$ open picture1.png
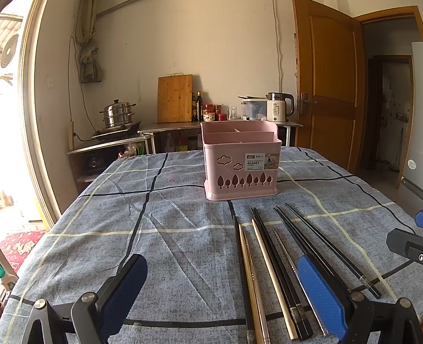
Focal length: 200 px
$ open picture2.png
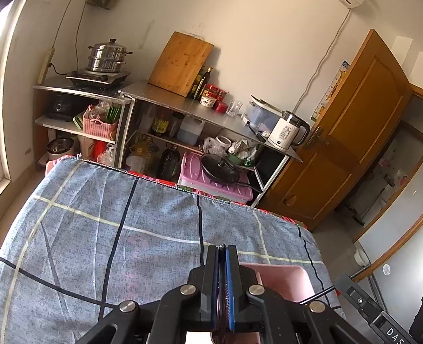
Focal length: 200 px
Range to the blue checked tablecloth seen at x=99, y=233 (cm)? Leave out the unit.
29.9
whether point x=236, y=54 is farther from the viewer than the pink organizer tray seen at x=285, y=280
Yes.
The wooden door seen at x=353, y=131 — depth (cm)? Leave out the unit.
121.1
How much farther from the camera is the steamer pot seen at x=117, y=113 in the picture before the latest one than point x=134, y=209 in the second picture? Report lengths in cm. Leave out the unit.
100.3
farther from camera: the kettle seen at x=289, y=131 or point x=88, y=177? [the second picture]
kettle seen at x=289, y=131
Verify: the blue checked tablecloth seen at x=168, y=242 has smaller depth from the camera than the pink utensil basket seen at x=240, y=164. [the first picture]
Yes.
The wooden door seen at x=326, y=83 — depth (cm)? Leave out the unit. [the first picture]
133.9
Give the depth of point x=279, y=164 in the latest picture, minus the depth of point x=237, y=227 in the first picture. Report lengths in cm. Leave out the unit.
98.5
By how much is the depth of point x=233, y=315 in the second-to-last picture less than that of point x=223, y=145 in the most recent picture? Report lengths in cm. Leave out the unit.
133.7
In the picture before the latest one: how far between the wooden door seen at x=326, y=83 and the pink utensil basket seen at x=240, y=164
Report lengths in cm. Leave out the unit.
154.8
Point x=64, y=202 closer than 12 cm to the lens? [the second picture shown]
No.
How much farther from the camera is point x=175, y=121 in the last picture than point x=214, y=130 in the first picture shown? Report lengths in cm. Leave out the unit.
97.6
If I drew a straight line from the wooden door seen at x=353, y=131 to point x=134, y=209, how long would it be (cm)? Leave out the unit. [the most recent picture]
156.3
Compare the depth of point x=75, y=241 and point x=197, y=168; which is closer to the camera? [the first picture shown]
point x=75, y=241
